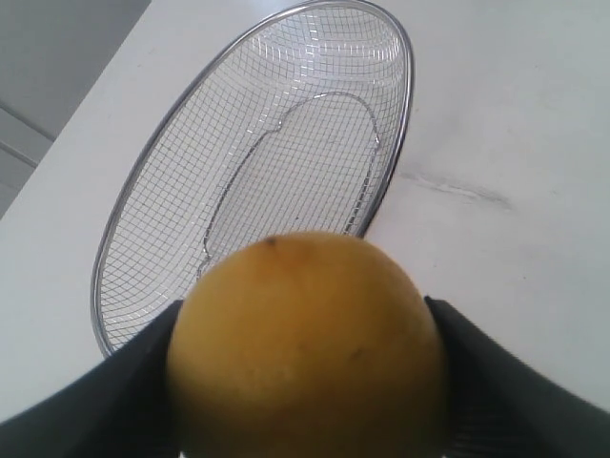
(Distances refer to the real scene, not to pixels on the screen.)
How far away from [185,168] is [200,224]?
53 millimetres

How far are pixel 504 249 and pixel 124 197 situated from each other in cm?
27.7

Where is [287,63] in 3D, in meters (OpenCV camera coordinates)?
(-0.014, -0.125, 0.406)

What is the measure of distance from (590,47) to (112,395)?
0.363 m

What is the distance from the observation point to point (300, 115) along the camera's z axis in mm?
411

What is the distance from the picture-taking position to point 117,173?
501mm

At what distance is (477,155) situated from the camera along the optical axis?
1.059ft

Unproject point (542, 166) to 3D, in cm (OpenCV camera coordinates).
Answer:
(15.0, -2.6, 29.8)

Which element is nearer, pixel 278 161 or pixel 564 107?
pixel 564 107

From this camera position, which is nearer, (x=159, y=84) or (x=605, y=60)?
(x=605, y=60)

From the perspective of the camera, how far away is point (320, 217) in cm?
35.1

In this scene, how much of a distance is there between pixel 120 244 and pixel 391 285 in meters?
0.312

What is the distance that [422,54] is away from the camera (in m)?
0.392

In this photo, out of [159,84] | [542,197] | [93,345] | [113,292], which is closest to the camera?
[542,197]

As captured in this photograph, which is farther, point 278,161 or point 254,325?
point 278,161

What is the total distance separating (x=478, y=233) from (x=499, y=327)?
0.060 metres

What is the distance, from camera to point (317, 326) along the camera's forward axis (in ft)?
0.267

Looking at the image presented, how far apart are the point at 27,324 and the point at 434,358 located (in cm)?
47.0

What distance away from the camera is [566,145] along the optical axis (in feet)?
0.975

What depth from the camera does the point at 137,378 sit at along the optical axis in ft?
0.268

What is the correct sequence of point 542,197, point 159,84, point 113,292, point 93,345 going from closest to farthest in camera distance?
point 542,197, point 113,292, point 93,345, point 159,84

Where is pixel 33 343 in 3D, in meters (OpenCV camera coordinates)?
(-0.247, 0.124, 0.434)

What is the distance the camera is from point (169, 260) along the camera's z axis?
1.256 feet
